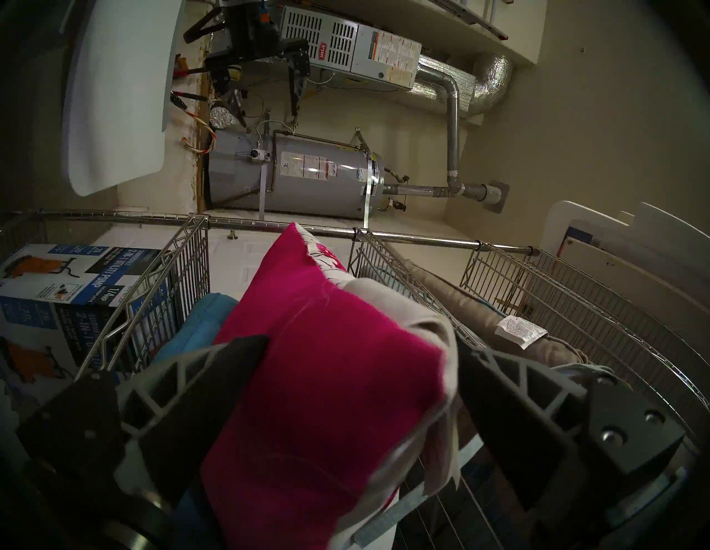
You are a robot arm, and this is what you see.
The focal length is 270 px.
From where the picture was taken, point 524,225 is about 2.18m away.
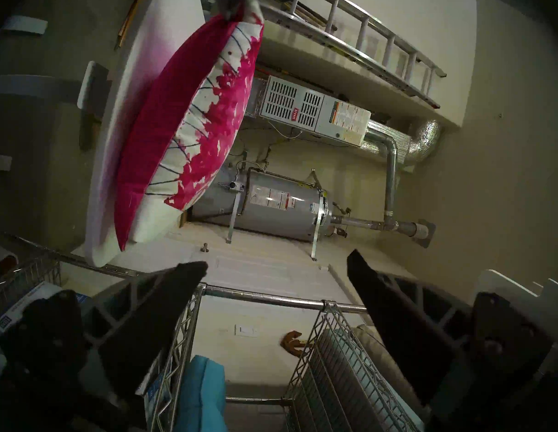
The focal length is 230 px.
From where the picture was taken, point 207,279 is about 1.46m away.
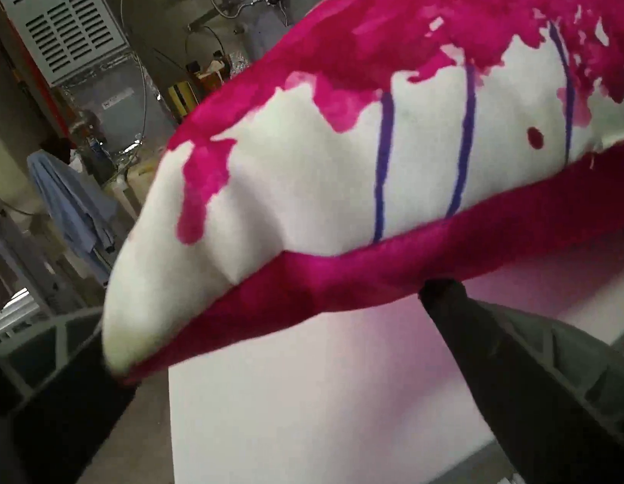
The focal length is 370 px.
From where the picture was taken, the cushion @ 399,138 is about 0.08m away.
